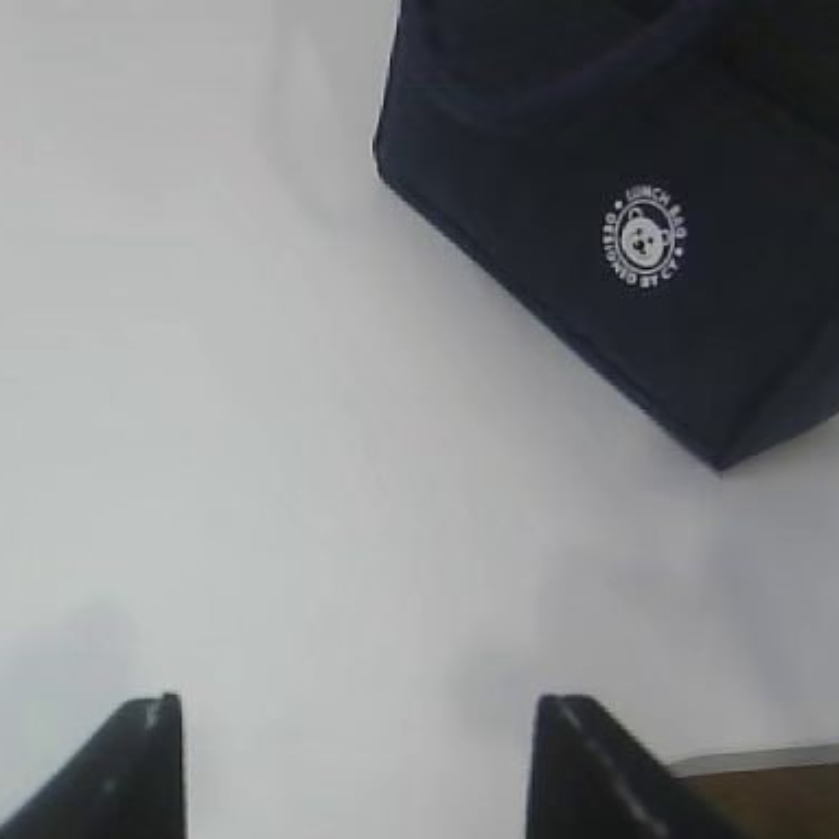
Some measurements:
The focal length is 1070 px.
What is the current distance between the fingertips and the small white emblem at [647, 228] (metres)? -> 0.26 metres.
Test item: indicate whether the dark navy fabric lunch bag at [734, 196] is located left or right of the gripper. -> I'd say right.
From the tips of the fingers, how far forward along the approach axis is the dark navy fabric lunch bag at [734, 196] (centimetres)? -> Something like 22 centimetres.
